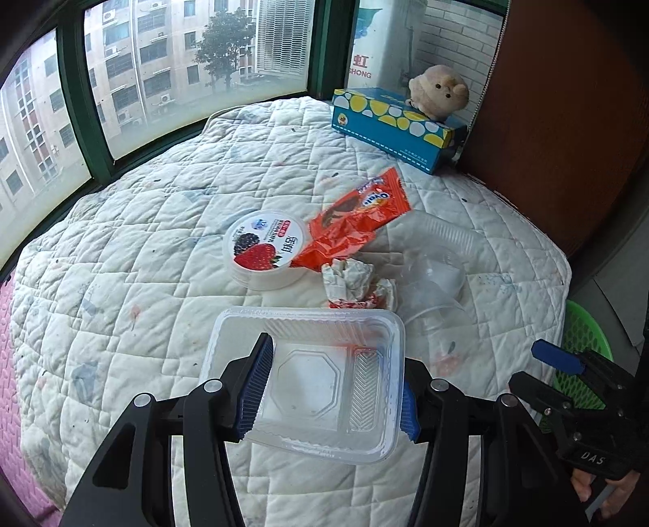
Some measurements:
Between pixel [467, 339] and pixel [469, 159], the one more in the foreground is pixel [467, 339].
The distance from pixel [291, 322] to pixel [121, 296] is 21.1 cm.
The estimated depth of pixel [457, 151] from the camera is 39.8 cm.
From where the picture was taken, pixel [121, 296] is about 20.2 cm away.
